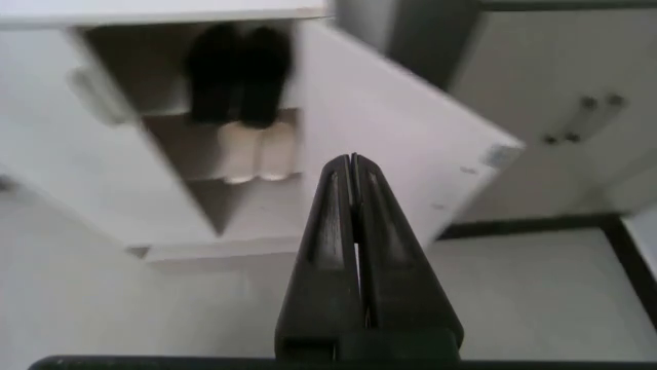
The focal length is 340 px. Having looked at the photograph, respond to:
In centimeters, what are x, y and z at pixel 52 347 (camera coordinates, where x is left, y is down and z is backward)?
(77.2, 46.0, -94.3)

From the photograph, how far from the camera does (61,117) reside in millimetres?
498

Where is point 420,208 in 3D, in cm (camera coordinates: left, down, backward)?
(-16.1, 4.0, -57.4)

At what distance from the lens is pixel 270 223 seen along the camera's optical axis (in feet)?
3.444

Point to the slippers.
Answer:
(257, 149)

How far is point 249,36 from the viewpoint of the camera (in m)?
0.620

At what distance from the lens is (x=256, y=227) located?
1.043 meters

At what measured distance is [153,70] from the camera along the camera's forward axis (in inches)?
23.90

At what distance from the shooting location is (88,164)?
0.616 meters

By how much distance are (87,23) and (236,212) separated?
72.0 centimetres

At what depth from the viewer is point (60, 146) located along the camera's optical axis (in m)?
0.562

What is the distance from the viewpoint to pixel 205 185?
3.504 feet
